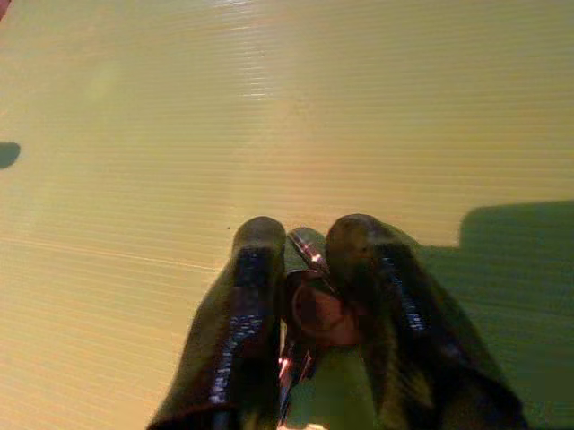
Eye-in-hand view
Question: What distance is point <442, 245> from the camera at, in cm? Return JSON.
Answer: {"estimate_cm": 10.1}

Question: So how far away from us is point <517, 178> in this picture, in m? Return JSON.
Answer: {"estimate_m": 0.101}

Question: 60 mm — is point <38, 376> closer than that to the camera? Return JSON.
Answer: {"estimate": false}

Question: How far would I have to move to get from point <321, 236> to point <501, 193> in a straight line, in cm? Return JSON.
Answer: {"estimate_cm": 5.2}

